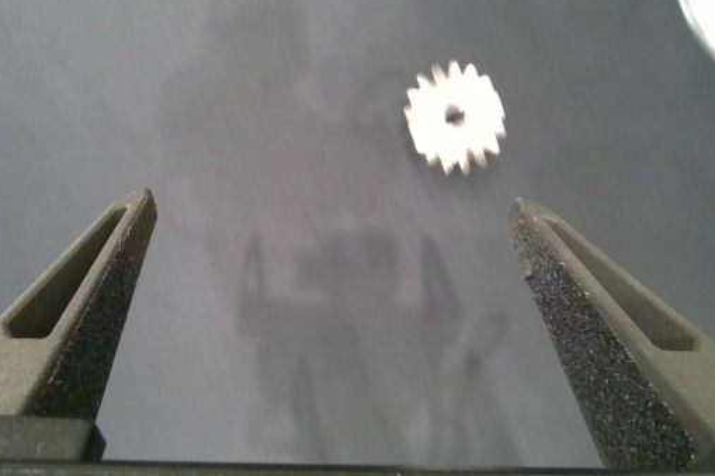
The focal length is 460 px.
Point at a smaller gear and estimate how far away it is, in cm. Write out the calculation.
Position in the image: (454, 110)
Edge pixels: (410, 132), (500, 102)
Apparent size = √((500 - 410)² + (132 - 102)²) = 95 px
True size ≈ 4.9 cm
Depth = focal length × true size / apparent size = 460 × 4.9 / 95 = 23.7 cm
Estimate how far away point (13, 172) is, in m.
0.297
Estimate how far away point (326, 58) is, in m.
0.280
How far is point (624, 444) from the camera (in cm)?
8.0
